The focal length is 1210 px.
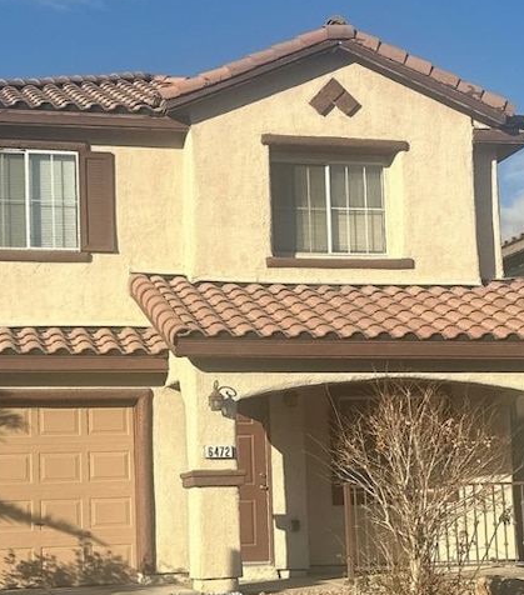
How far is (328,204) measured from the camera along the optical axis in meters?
16.4

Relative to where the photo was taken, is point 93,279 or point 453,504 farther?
point 93,279

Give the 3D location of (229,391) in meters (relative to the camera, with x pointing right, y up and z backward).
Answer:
(-0.36, -1.06, -13.59)

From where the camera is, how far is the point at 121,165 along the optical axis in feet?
52.1

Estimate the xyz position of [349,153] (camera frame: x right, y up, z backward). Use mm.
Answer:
(1172, 1936, -16438)

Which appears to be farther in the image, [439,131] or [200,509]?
[439,131]

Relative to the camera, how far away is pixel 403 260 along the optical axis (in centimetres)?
1624

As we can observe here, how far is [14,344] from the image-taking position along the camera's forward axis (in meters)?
14.4

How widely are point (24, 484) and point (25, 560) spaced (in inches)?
36.2

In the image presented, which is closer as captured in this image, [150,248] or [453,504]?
[453,504]

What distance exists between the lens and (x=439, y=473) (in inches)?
467

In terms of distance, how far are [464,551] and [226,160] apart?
5.73 metres

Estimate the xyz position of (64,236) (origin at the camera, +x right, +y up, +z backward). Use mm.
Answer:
(-2561, 787, -15686)

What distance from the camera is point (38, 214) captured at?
15.6 m

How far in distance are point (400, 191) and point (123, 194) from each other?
3697 mm

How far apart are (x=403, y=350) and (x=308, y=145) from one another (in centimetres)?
346

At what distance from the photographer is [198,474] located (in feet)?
43.4

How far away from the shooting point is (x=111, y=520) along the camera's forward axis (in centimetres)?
1489

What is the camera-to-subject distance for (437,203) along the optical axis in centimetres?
1648

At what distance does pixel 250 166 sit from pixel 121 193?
1.71 meters

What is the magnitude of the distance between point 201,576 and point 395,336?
3.54 metres
